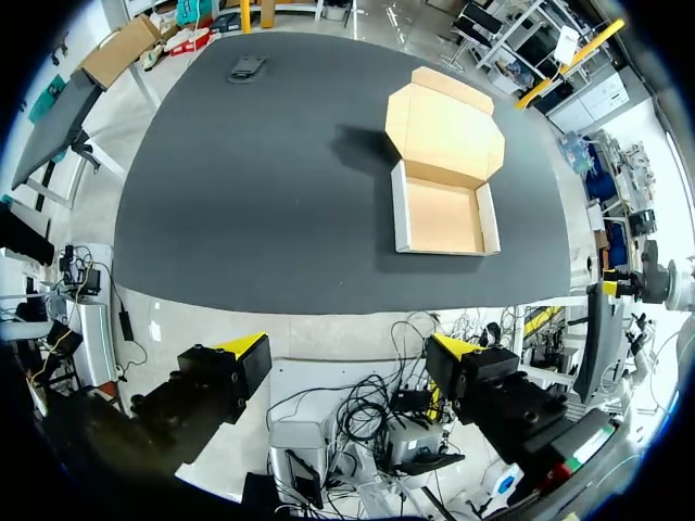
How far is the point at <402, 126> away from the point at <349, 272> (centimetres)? 24.0
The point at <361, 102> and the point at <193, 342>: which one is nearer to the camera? point at <361, 102>
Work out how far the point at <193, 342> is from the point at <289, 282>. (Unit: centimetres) 97.1
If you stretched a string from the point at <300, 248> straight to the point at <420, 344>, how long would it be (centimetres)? 100.8
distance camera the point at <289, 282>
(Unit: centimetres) 30.6
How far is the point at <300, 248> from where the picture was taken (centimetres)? 31.7
